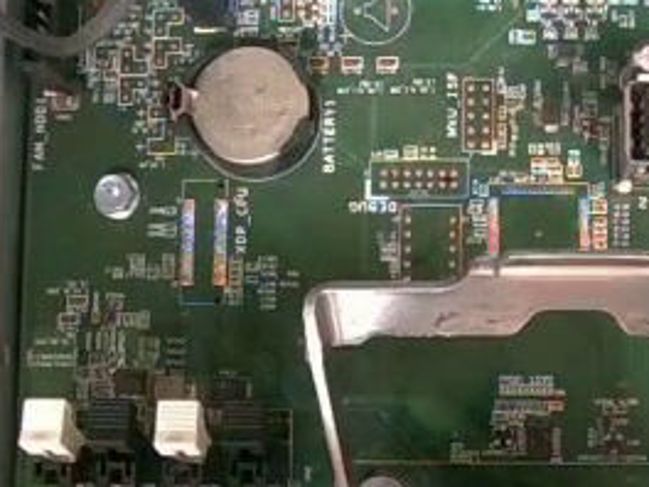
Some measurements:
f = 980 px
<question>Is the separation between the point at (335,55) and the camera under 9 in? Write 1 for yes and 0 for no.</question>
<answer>1</answer>
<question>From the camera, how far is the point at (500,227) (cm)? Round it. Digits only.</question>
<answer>17</answer>
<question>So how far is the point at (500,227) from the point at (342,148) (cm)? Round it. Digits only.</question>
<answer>3</answer>
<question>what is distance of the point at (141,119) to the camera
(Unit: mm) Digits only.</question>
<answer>180</answer>
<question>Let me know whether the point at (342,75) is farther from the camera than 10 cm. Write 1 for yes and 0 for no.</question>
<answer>1</answer>
